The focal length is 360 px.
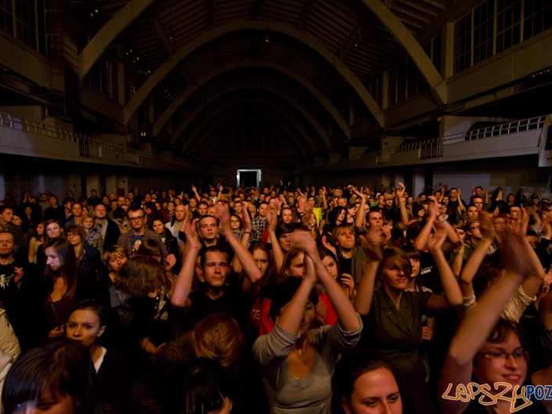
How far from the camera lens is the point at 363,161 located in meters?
29.7

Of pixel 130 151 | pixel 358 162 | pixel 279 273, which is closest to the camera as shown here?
pixel 279 273

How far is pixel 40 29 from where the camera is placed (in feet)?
57.3

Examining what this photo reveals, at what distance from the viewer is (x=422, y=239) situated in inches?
132

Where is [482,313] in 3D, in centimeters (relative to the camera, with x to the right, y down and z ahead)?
(92, 47, 156)

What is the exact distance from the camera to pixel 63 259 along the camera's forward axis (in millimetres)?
3516

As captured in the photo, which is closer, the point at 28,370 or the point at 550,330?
the point at 28,370

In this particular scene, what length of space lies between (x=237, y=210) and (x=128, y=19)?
629 inches

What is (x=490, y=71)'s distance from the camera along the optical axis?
16.9m

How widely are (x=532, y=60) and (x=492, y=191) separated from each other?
18.9 feet

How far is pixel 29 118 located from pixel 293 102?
105 ft

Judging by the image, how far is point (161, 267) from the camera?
133 inches

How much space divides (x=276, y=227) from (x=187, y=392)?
11.3ft

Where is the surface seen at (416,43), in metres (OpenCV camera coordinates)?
(8.17, -9.51, 20.51)

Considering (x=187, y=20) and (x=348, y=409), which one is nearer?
(x=348, y=409)

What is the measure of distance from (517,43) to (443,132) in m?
5.94

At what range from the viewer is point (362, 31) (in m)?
25.0

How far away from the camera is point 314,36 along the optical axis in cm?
2975

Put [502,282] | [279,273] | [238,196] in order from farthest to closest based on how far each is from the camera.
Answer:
[238,196] → [279,273] → [502,282]

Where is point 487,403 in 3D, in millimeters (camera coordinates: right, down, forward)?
(1020, 948, 1693)

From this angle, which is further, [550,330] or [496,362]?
[550,330]

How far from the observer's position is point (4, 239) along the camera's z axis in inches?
156

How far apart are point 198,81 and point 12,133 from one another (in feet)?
85.4
